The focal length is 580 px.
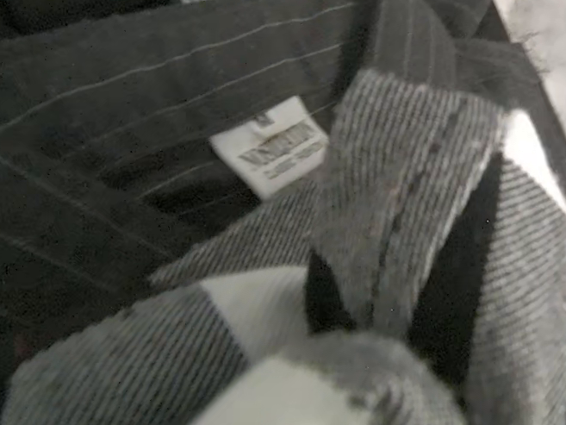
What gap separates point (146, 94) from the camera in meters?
0.175

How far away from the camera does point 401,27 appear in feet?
0.660

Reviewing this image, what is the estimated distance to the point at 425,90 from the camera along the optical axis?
0.072 meters

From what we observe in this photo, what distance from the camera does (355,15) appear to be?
20.3 cm

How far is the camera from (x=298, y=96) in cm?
19.9
